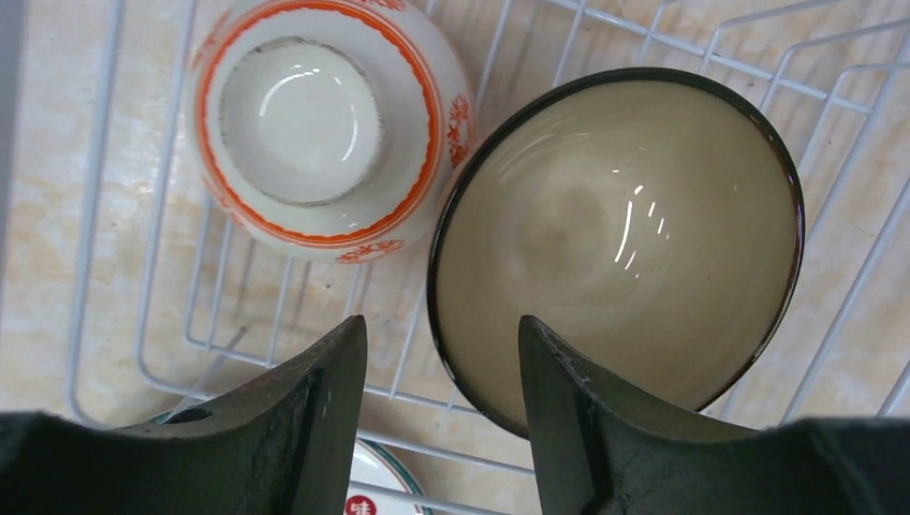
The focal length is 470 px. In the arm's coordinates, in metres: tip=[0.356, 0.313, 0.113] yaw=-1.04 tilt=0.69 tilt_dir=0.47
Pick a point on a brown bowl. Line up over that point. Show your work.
Brown bowl: at (640, 174)
Where the gripper would land: (443, 324)
Offset right in the picture ~ 0.070 m
Offset up in the picture ~ 0.047 m
Picture right, in the arm's axes = (cos(yaw), sin(yaw)) = (cos(-1.04), sin(-1.04)) = (0.506, -0.862)
Picture up, in the arm's axes = (-sin(yaw), cos(yaw)) = (0.862, 0.506)
Move = offset right * picture right + offset up * picture up = 0.070 * (0.506, -0.862) + 0.047 * (0.862, 0.506) = (0.076, -0.037) m
Goal = tip + move = (0.356, 0.313) + (0.076, -0.037) = (0.432, 0.276) m
Length of the move = sqrt(0.076**2 + (-0.037)**2) = 0.085 m
Already lined up (within 0.02 m)? 0.085 >= 0.02, so no
